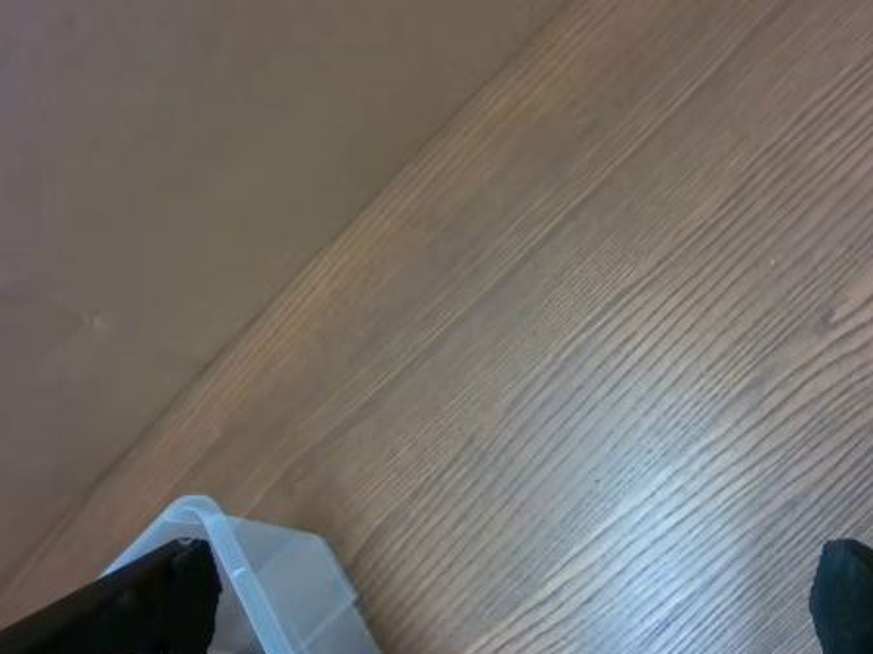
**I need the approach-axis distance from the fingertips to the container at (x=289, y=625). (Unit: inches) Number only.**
8.0

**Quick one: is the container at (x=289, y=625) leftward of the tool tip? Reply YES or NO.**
YES

